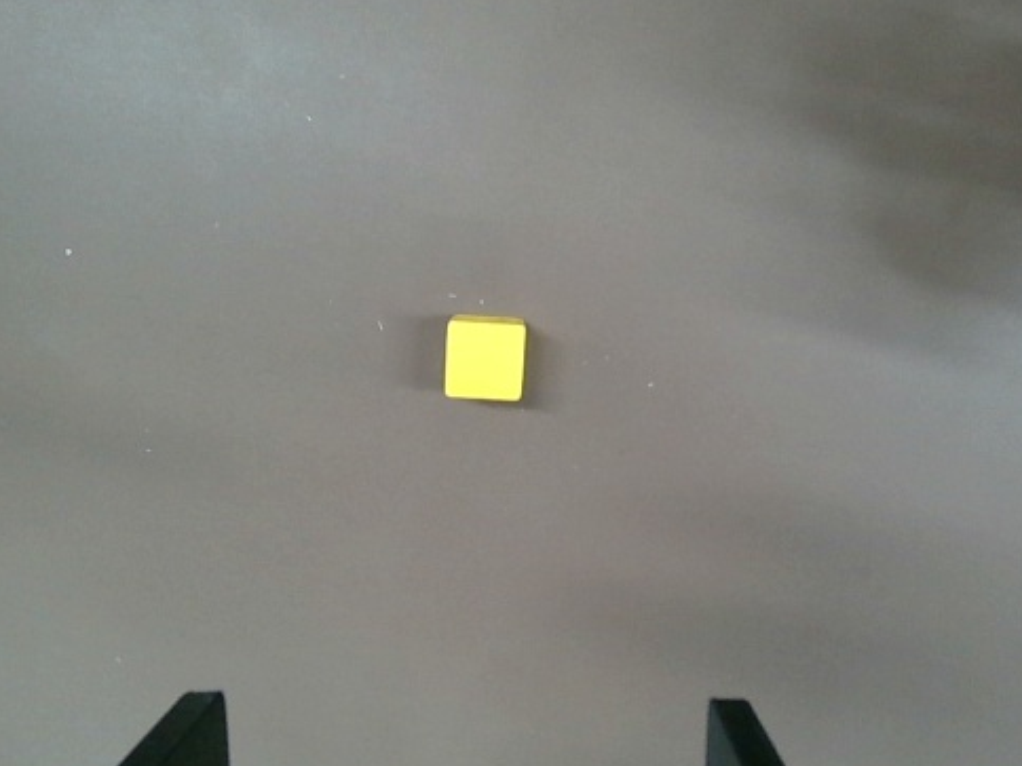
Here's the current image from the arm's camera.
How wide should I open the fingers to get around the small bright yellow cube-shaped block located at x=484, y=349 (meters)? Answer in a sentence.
The estimated width of the small bright yellow cube-shaped block located at x=484, y=349 is 0.050 meters.
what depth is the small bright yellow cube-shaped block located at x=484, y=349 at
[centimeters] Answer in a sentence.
The camera is separated from the small bright yellow cube-shaped block located at x=484, y=349 by 52.0 centimeters.
